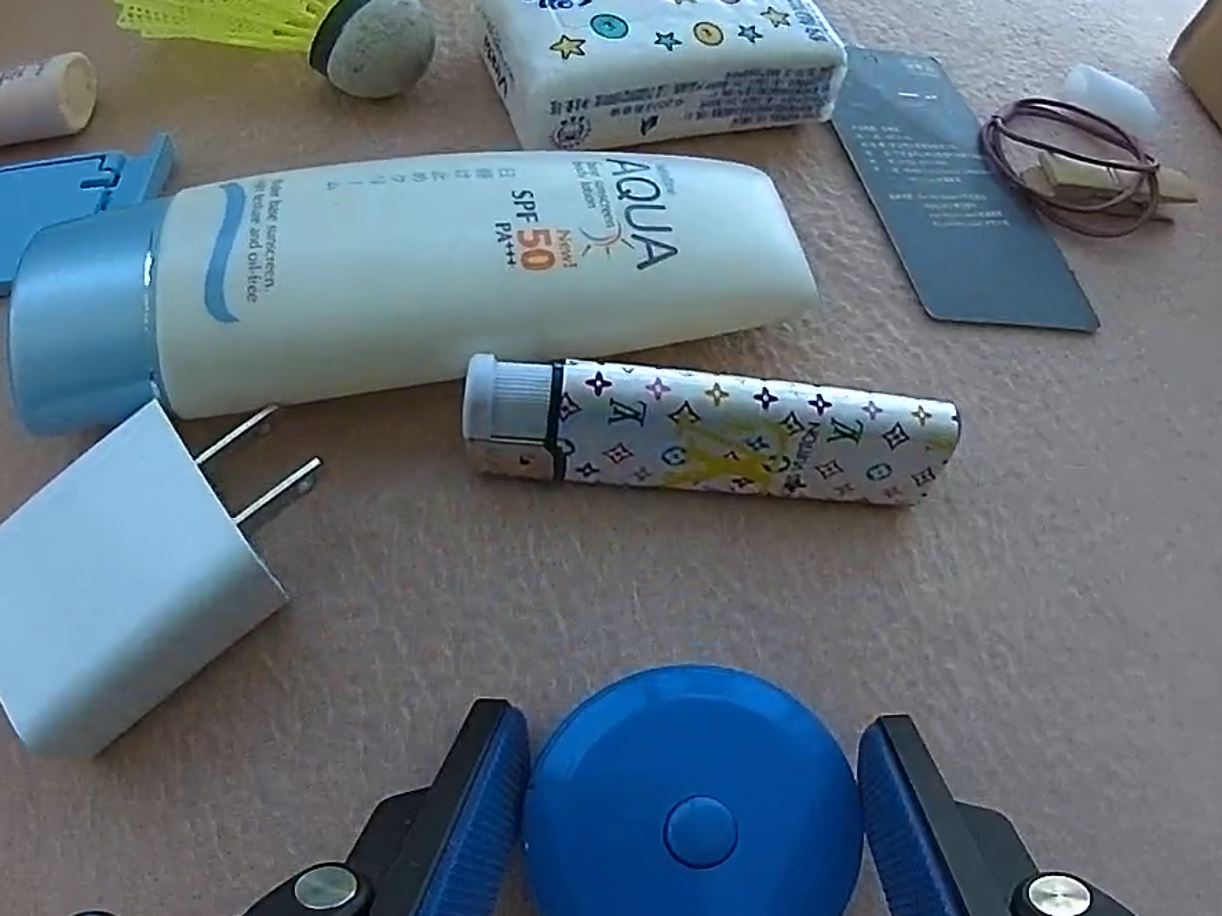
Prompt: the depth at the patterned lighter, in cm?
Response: 12.7 cm.

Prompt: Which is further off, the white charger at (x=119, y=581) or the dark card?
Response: The dark card.

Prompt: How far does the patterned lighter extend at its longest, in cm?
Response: 8.0 cm.

